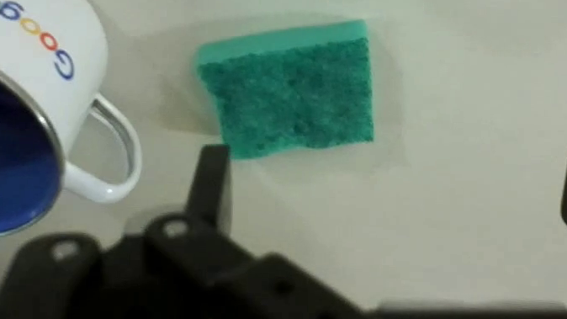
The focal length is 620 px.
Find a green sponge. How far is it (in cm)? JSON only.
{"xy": [288, 78], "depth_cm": 29.6}
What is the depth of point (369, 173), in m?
0.347
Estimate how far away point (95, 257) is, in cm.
10.7
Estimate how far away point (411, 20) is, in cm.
29.1
